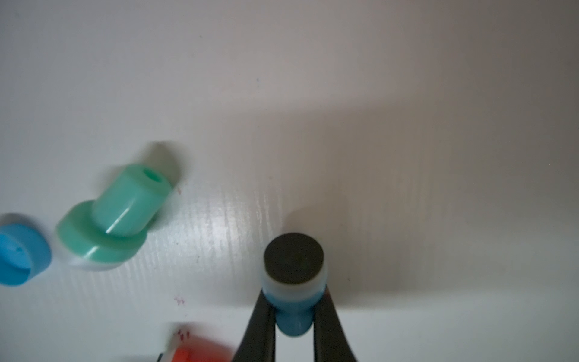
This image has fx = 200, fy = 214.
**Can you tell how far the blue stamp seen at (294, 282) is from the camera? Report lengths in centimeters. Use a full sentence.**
Along the camera's viewing axis, the blue stamp seen at (294, 282) is 7.3 centimeters out.

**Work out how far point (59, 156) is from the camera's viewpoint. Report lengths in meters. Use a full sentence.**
Seen from the camera, point (59, 156) lies at a depth of 0.082 meters.

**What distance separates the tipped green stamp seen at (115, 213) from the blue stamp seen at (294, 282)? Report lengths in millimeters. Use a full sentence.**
Measured in 3D, the distance from the tipped green stamp seen at (115, 213) to the blue stamp seen at (294, 282) is 69 millimeters.

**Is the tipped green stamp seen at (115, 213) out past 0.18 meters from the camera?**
no

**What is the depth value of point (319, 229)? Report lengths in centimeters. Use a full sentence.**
The range from the camera to point (319, 229) is 9.5 centimeters.

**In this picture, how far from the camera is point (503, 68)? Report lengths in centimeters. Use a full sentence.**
Along the camera's viewing axis, point (503, 68) is 8.0 centimeters out.

